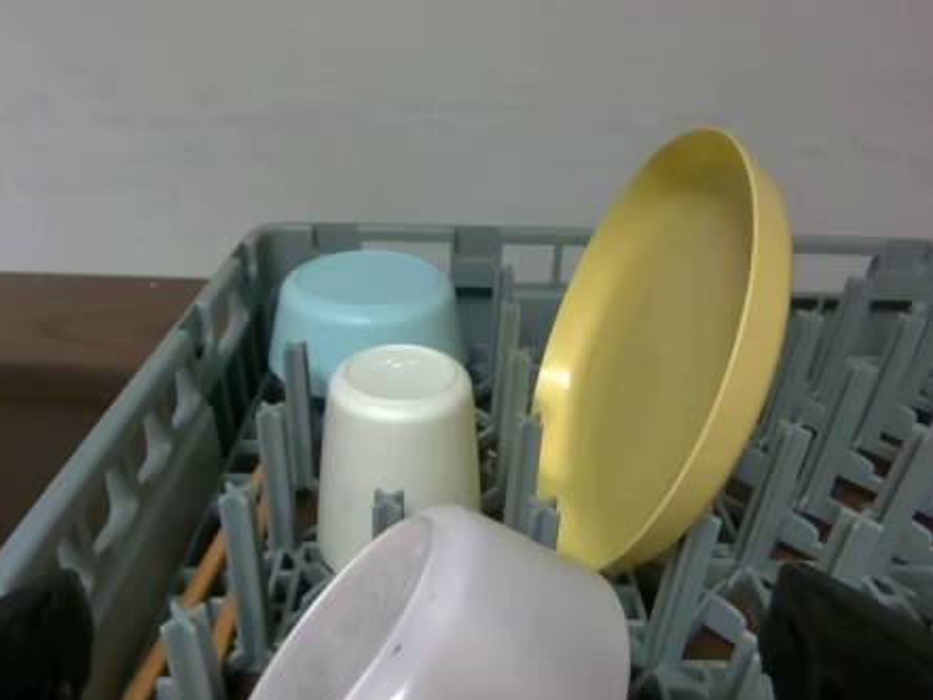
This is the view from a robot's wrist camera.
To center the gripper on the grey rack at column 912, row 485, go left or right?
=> right
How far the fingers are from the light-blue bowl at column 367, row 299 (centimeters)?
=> 28.2 centimetres
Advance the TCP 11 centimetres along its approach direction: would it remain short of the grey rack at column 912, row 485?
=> yes
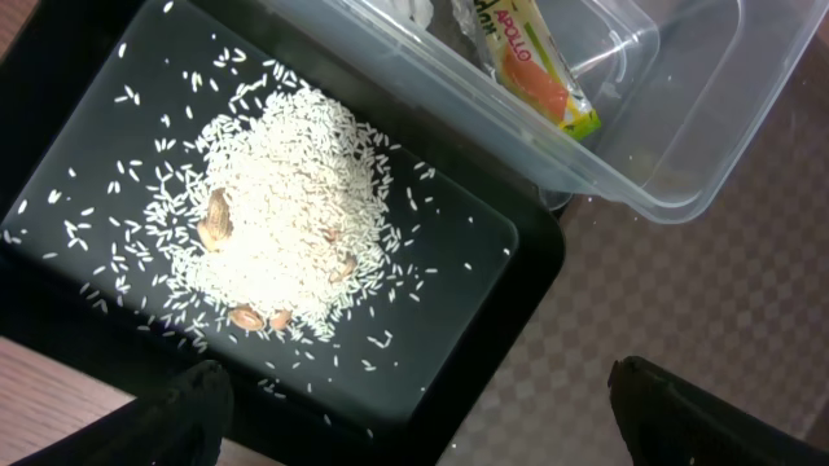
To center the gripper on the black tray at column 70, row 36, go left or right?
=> left
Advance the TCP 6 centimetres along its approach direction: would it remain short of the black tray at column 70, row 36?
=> yes
